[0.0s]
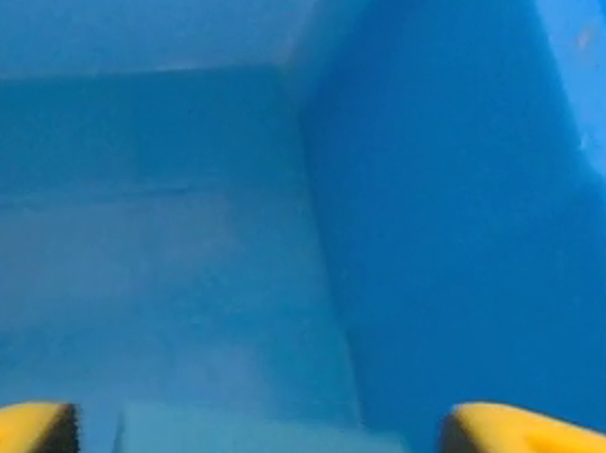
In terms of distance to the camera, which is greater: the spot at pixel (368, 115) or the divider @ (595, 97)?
The spot at pixel (368, 115) lies farther out.
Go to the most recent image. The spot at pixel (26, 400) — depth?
Around 19.3 centimetres.
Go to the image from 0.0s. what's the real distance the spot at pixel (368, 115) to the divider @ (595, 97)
Estimated: 6.8 centimetres.
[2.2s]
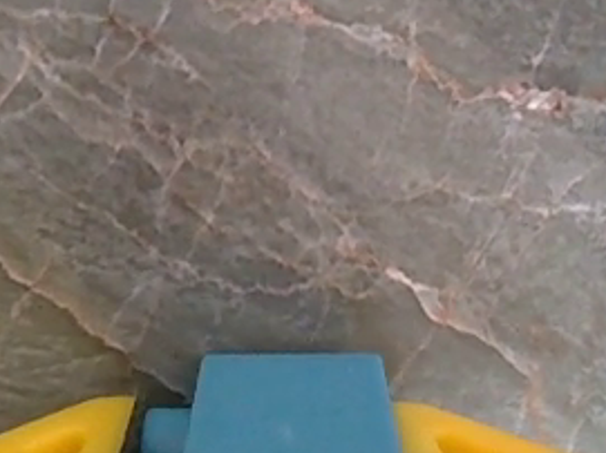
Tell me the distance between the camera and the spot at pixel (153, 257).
9.2 centimetres, roughly.
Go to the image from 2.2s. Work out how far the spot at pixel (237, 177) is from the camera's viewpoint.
Somewhere near 9.1 centimetres.
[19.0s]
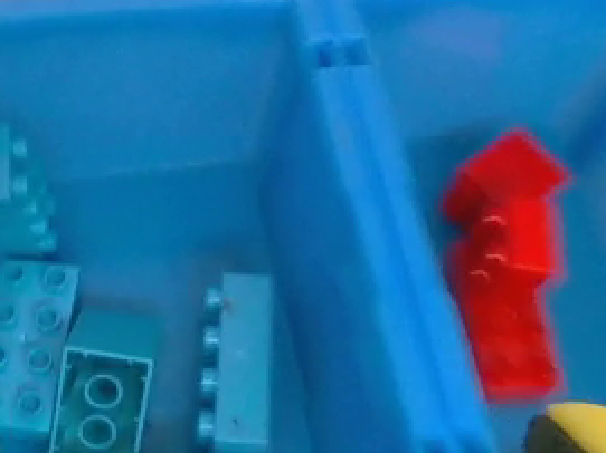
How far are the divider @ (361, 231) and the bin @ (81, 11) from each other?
approx 11.8 centimetres
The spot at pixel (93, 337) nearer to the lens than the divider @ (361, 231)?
No
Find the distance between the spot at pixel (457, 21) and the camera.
Maybe 33.8 centimetres.
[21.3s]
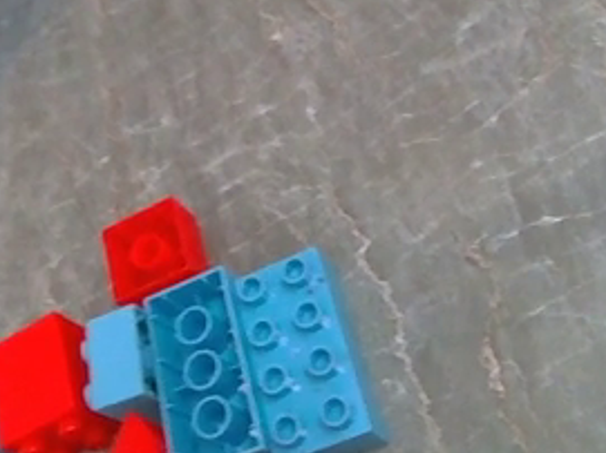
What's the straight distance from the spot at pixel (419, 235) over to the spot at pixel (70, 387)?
About 12.8 centimetres.
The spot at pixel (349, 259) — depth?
31.2 centimetres.
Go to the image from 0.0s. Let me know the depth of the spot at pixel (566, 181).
12.4 centimetres from the camera.
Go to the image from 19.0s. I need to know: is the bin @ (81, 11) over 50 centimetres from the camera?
No
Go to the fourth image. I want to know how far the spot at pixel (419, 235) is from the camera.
It's about 30.6 centimetres away.
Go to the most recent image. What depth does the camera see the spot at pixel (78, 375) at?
Looks like 30.5 centimetres.
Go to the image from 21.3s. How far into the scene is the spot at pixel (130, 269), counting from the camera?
32.3 centimetres, roughly.
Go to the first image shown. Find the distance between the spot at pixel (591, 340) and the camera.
It's about 12.4 centimetres away.
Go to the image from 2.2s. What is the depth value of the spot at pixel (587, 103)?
10.0 centimetres from the camera.
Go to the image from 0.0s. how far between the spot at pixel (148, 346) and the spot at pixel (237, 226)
Straight line: 3.6 centimetres.
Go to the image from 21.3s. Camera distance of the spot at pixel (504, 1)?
33.0 centimetres from the camera.
